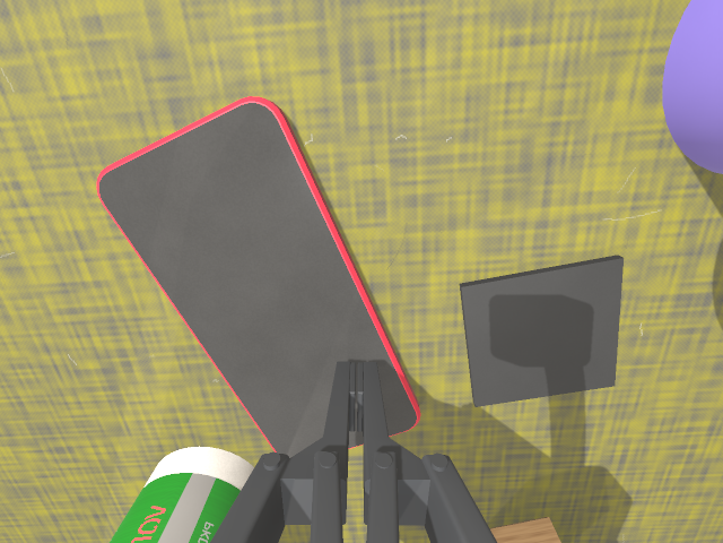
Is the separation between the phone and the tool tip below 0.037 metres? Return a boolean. False
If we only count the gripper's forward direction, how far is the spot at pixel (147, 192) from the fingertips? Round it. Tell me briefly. 0.01 metres along the approach axis.
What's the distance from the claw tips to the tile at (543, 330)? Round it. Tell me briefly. 0.08 metres from the fingertips.
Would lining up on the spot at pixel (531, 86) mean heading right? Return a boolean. True
